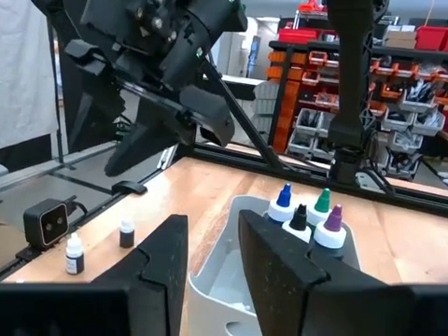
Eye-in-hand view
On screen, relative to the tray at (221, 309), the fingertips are higher.
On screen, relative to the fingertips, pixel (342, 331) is lower.
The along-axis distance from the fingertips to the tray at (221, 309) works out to 2.8 inches.
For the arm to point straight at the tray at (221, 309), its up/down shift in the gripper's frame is 4.5 inches down.
